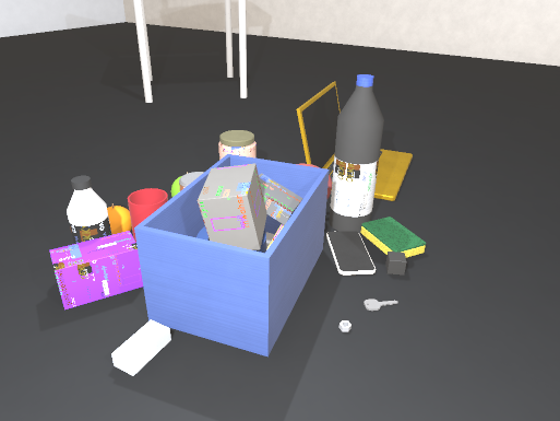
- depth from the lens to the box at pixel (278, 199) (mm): 778
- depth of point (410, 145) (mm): 1421
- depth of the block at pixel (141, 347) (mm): 629
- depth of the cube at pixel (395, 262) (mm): 821
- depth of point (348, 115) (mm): 856
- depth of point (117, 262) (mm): 740
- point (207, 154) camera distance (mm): 1328
